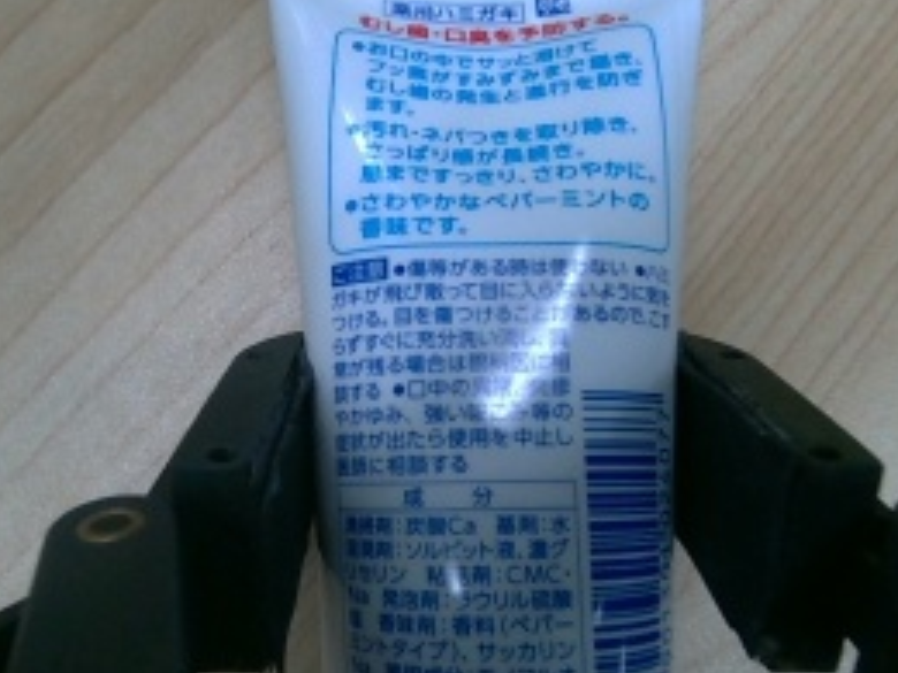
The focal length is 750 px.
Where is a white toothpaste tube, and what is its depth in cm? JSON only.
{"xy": [485, 53], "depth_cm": 9.3}
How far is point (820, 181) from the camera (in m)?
0.11
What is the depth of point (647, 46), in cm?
8.5
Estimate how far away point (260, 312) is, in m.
0.11
